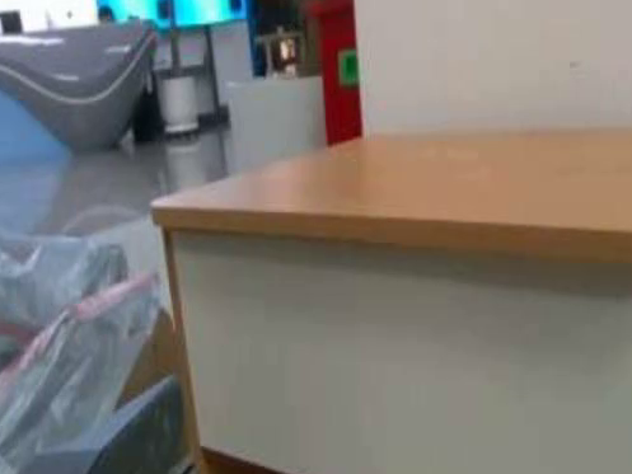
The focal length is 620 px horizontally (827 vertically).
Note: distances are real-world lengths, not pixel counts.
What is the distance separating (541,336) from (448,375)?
6.9 centimetres

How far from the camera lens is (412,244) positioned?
14.30 inches

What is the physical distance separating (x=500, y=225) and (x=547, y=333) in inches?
2.35

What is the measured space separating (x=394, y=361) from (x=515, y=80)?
369 millimetres

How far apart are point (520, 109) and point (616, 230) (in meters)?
0.414

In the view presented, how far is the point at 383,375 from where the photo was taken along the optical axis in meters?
0.425

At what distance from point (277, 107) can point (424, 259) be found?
0.861 meters

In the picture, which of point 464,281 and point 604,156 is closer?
point 464,281

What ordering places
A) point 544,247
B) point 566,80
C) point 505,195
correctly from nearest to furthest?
point 544,247, point 505,195, point 566,80

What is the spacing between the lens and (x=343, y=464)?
0.467 m

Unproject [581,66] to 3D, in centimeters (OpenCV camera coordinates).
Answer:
(27.8, -13.4, 63.7)

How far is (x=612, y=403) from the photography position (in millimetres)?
329

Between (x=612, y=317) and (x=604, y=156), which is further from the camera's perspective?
(x=604, y=156)

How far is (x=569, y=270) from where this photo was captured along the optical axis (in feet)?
1.069

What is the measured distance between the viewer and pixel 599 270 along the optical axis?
1.034ft

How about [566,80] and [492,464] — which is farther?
[566,80]

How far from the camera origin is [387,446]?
0.438 m

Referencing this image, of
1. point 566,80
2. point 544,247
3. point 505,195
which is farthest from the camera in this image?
point 566,80

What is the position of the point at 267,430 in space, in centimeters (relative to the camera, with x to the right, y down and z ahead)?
(-3.9, 11.9, 50.8)

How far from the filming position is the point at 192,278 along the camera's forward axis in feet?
1.688

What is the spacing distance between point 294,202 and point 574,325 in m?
0.206

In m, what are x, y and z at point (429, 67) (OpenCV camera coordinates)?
(0.136, -0.149, 0.744)

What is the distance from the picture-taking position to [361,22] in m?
0.790
